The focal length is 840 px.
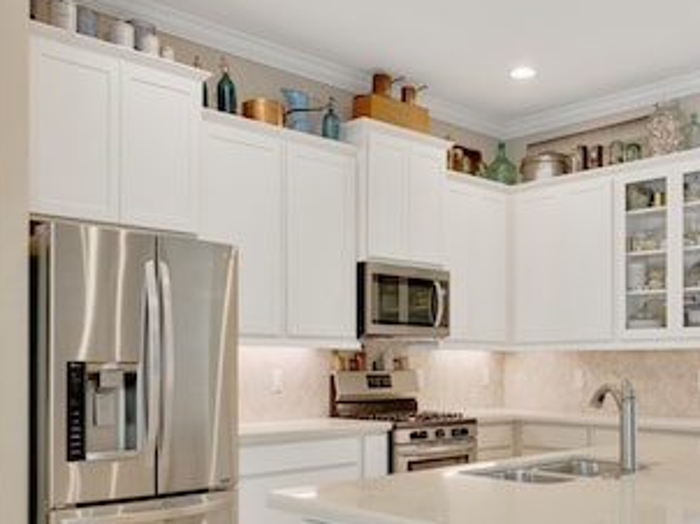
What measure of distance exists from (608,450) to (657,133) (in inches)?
111

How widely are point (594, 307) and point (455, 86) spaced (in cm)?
168

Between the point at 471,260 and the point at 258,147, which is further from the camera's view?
the point at 471,260

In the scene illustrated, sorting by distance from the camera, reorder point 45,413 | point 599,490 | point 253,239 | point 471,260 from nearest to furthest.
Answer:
point 599,490, point 45,413, point 253,239, point 471,260

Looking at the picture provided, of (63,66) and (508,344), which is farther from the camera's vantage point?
(508,344)

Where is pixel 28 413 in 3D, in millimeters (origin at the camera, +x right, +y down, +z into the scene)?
(-1218, 590, 3303)

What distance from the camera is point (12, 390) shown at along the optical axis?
324 cm

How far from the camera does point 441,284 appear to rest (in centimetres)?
519

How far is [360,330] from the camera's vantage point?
4825mm

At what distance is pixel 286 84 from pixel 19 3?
5.88 ft

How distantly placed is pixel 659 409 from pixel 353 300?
214 centimetres

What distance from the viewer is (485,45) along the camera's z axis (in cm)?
475

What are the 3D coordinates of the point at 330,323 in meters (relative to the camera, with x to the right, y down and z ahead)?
(-0.10, 0.35, 4.68)

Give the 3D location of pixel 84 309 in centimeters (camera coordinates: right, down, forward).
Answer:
(-101, 19, 333)

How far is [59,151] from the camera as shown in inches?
142

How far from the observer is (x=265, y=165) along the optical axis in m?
4.50

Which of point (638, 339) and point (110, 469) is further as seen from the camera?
point (638, 339)

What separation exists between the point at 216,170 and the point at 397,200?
1165mm

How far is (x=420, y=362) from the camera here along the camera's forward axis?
5.56 meters

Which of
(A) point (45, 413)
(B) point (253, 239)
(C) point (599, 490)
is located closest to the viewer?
(C) point (599, 490)

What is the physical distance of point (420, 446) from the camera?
4.56m

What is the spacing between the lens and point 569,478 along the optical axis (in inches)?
96.5

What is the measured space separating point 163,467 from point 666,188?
330 centimetres
